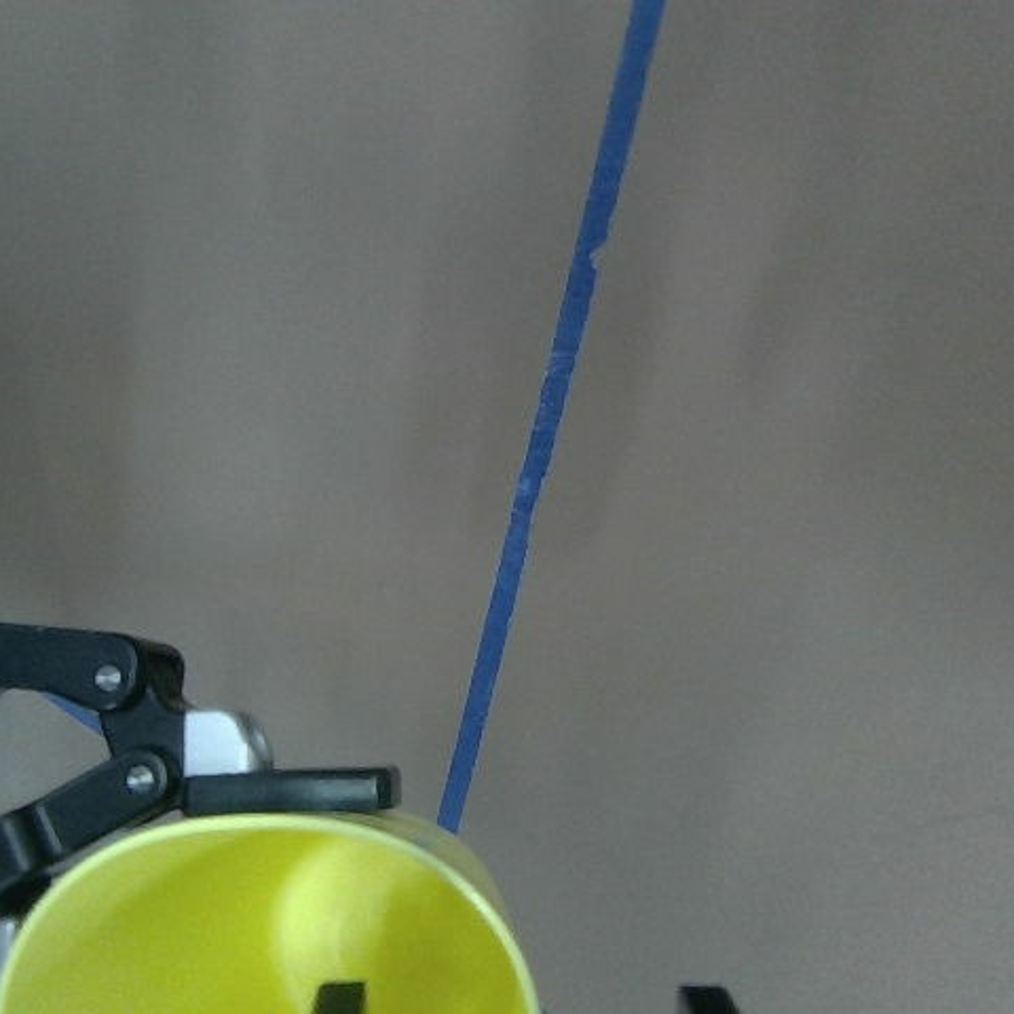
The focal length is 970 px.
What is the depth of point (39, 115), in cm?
43.2
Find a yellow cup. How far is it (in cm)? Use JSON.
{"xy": [214, 913], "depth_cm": 19.2}
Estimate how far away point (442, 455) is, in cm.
36.1
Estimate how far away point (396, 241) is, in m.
0.350
